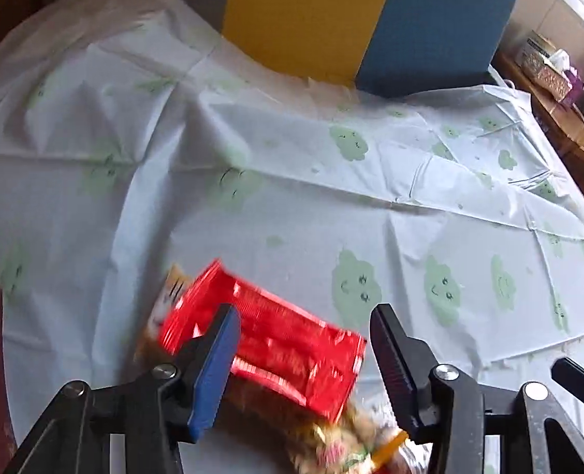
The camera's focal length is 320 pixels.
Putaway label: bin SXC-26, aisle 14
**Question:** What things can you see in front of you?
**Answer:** I can see a shiny red packet, some other shiny wrapped items, black gripper fingers, a white patterned covering, and mustard-yellow and dark blue objects at the back.

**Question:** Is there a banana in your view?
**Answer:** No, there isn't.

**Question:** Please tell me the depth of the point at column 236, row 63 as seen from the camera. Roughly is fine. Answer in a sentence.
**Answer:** Measured from the camera, the point at column 236, row 63 is 59 cm away.

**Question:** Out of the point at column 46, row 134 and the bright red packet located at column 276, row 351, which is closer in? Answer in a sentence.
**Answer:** Of the point at column 46, row 134 and the bright red packet located at column 276, row 351, the shallower in depth is the bright red packet located at column 276, row 351.

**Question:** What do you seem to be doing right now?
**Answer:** Picking up wrapped packets

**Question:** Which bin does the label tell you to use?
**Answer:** Bin SXC-26

